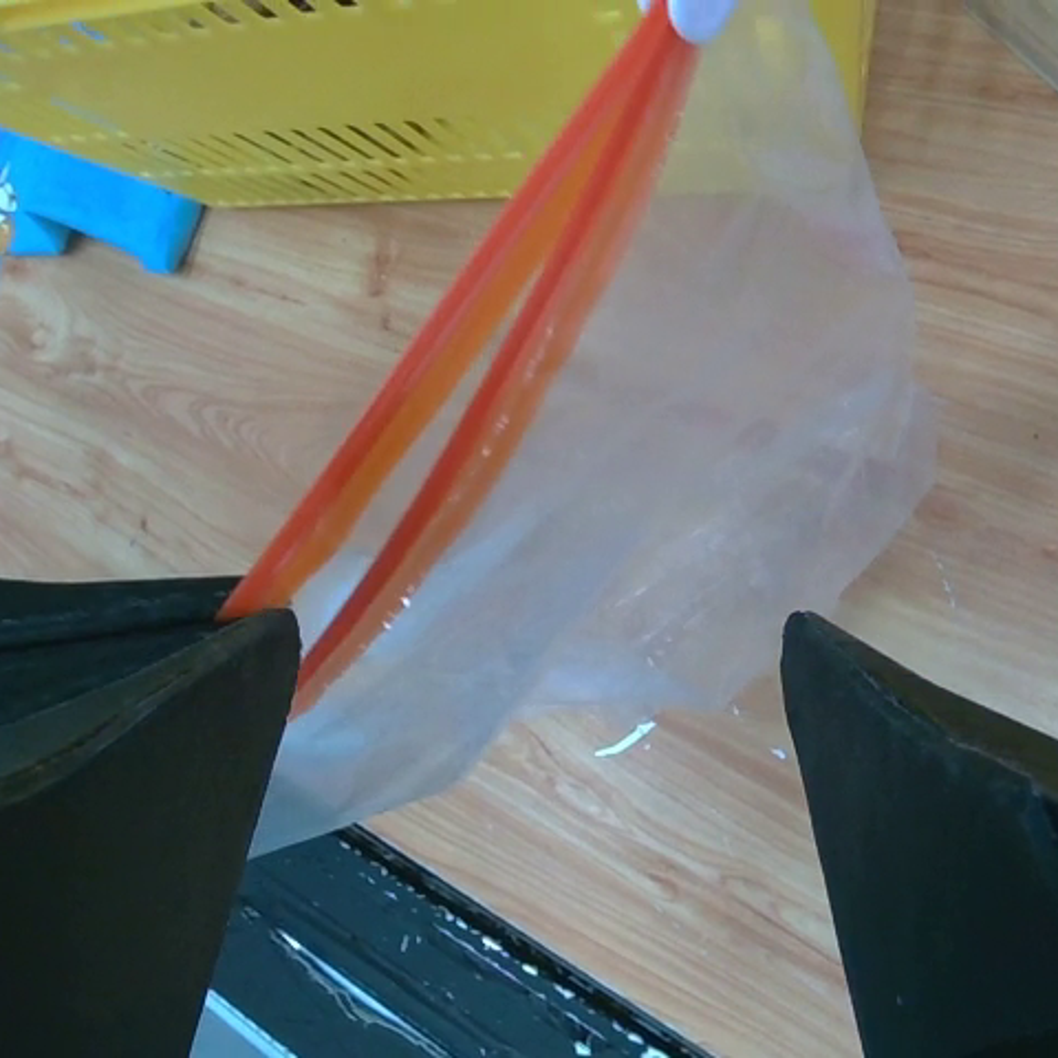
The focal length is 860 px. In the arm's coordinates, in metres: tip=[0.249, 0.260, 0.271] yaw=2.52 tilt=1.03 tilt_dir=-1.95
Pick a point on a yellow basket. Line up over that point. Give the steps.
Yellow basket: at (223, 100)
Spot straight below the gripper: (769, 630)
Offset right in the image ≈ -0.191 m
Offset up in the image ≈ 0.214 m
Image right, in the arm's axes = (cos(yaw), sin(yaw)) = (cos(2.52), sin(2.52)) = (-0.813, 0.582)
Image up, in the arm's axes = (-sin(yaw), cos(yaw)) = (-0.582, -0.813)
Move = offset right * image right + offset up * image up = -0.191 * (-0.813, 0.582) + 0.214 * (-0.582, -0.813) = (0.031, -0.285) m
Goal = tip + move = (0.249, 0.260) + (0.031, -0.285) = (0.280, -0.025) m
Length of the move = sqrt(0.031^2 + (-0.285)^2) = 0.287 m
Lined up to begin with (within 0.02 m)? 0.287 >= 0.02, so no
